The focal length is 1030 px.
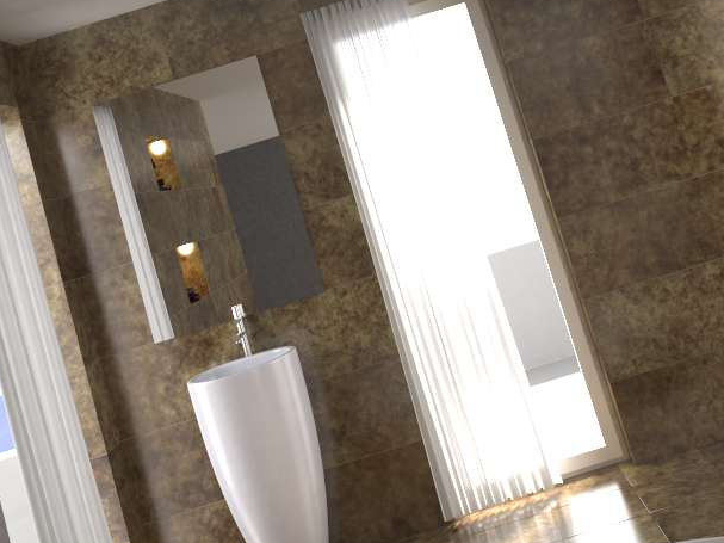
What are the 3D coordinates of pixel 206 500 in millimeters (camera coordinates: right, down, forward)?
(-656, 942, 4694)

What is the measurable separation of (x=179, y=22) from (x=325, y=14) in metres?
0.66

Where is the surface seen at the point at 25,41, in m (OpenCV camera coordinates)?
(-1.50, -1.01, 4.51)

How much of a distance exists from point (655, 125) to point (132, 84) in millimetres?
2309

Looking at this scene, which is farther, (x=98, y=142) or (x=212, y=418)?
(x=98, y=142)

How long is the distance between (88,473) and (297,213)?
1304 mm

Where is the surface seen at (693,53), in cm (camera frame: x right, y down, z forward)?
(145, -94, 439)

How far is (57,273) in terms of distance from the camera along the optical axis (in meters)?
4.43

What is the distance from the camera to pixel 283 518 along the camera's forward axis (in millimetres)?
4270

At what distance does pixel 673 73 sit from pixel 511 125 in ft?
2.44

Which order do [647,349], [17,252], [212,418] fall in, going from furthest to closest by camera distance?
[647,349]
[212,418]
[17,252]

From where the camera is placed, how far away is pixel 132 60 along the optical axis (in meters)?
4.53

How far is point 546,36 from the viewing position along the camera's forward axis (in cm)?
442

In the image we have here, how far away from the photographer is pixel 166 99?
178 inches

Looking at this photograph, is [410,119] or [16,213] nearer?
[16,213]

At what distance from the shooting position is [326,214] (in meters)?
4.55

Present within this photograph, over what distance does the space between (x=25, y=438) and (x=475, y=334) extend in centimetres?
184

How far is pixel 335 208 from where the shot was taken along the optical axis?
14.9 ft

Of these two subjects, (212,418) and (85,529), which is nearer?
(85,529)

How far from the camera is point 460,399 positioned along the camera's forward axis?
4.54 m

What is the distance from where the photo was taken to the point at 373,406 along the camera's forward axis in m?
4.61

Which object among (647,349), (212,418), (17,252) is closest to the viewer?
(17,252)

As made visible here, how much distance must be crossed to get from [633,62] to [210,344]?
221cm
